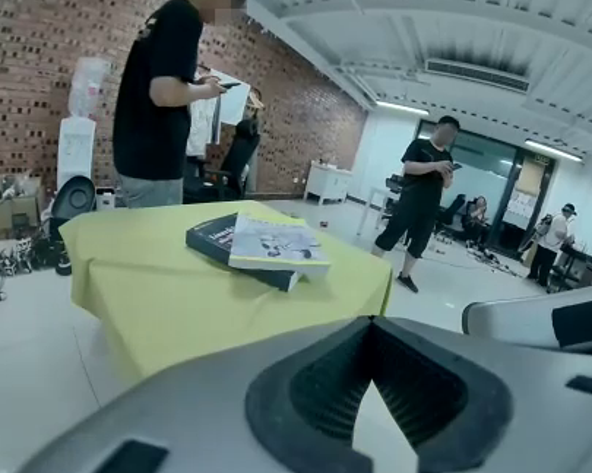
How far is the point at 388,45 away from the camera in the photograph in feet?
7.822

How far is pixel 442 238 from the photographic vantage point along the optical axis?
12.763 feet

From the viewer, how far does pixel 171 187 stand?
32.07 inches

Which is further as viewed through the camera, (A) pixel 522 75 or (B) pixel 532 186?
(B) pixel 532 186

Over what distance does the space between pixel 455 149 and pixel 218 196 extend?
5251mm

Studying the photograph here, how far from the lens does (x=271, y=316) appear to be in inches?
14.05

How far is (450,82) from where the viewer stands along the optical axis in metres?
2.142

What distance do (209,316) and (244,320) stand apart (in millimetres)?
52

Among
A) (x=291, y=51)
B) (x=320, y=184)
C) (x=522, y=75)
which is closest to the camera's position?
(x=522, y=75)

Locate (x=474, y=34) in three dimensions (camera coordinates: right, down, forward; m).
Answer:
(1.858, -2.354, 1.334)

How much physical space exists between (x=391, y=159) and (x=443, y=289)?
3826mm

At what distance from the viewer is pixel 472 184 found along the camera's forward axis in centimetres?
399.0

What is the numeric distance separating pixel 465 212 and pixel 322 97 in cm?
409.1

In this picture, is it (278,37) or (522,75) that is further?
(278,37)

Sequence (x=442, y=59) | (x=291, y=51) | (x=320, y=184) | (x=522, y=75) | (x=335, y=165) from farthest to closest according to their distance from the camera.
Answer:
1. (x=335, y=165)
2. (x=320, y=184)
3. (x=291, y=51)
4. (x=442, y=59)
5. (x=522, y=75)

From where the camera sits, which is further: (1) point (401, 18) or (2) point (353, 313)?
(1) point (401, 18)

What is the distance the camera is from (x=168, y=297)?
0.342 metres

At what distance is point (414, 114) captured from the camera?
433.6 centimetres

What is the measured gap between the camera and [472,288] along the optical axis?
2.115m

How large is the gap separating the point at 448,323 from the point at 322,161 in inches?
156.28

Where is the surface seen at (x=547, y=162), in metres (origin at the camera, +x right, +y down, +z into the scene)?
(5.694, -1.646, 2.767)

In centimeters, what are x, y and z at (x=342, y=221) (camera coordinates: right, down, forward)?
(77.5, -25.5, 365.9)

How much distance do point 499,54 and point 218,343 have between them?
3.588m
